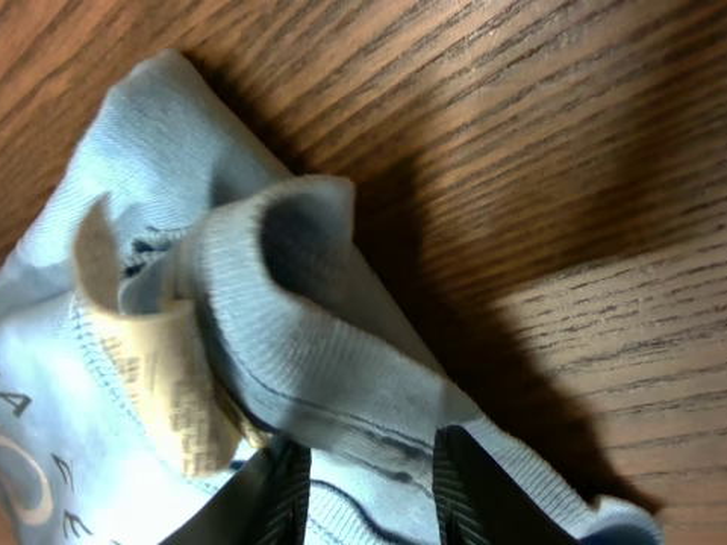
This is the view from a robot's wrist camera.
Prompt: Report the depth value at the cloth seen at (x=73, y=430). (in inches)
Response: around 5.5 in

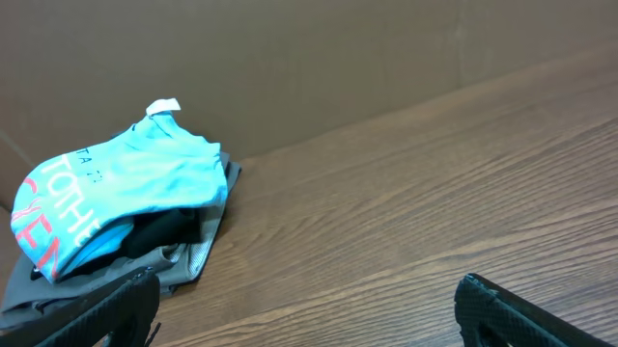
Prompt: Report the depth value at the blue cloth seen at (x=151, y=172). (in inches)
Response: around 15.2 in

